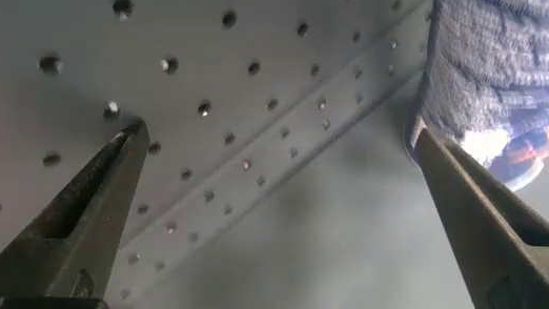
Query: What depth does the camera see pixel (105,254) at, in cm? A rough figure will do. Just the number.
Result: 9
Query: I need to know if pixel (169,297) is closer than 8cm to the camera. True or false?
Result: False
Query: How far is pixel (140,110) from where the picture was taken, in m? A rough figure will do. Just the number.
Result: 0.12
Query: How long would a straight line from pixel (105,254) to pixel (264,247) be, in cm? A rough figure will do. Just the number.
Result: 11
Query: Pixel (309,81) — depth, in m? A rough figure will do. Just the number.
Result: 0.16
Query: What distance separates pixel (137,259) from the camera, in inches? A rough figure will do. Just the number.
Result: 7
